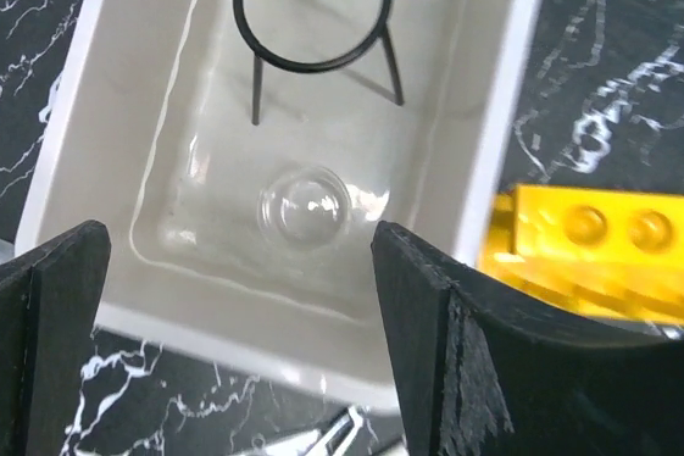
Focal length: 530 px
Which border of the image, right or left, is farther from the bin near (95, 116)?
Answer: right
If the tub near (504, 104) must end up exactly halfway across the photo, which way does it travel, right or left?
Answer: left
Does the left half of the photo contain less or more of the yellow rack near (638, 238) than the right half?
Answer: less
